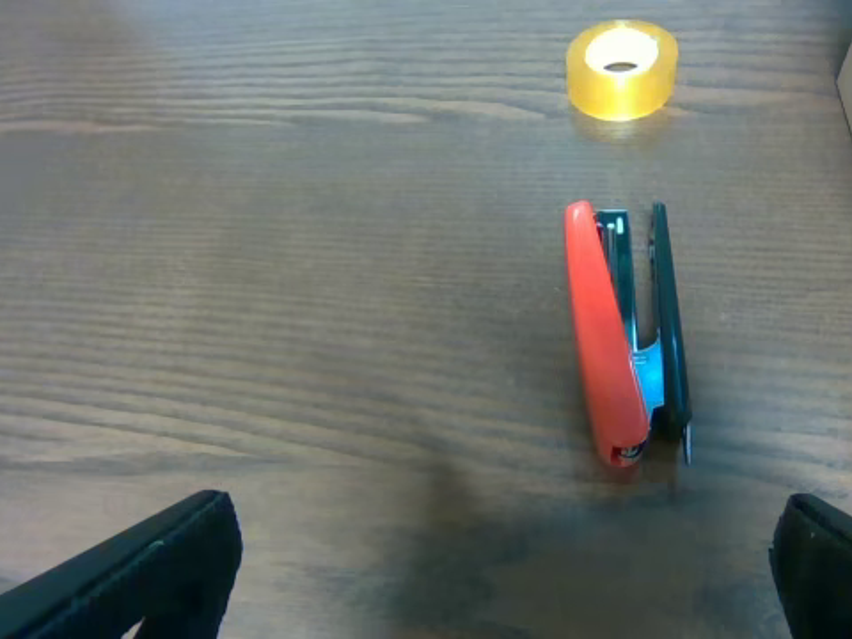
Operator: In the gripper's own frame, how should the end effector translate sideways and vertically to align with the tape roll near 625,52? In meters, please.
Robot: Right 0.06 m, up 0.07 m.
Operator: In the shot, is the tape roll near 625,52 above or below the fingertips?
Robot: Above.
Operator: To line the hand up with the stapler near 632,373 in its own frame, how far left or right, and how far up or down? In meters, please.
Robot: Right 0.04 m, down 0.02 m.
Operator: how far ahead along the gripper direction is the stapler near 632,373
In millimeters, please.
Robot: ~84 mm.
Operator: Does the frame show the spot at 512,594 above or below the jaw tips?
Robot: Below.
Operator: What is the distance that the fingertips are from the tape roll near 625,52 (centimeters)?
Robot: ~25 cm.
